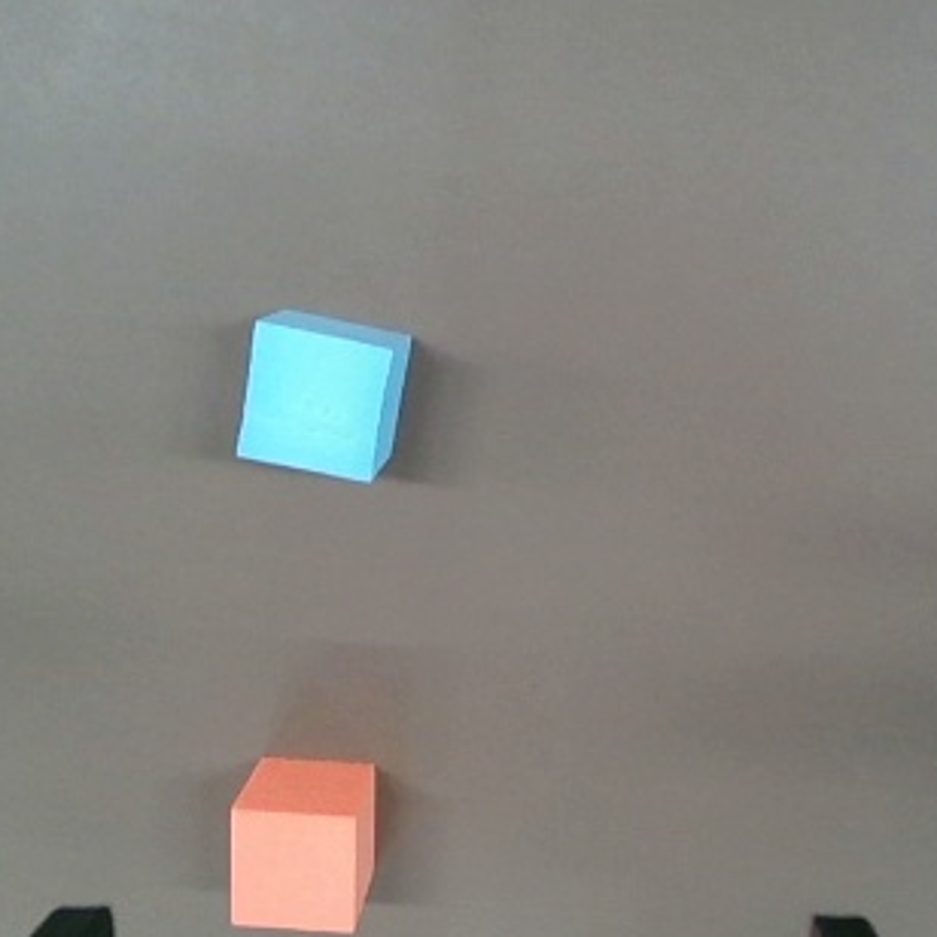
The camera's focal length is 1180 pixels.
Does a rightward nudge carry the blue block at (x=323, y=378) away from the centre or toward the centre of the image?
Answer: toward the centre
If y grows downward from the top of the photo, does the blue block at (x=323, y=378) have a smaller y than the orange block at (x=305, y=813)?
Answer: yes
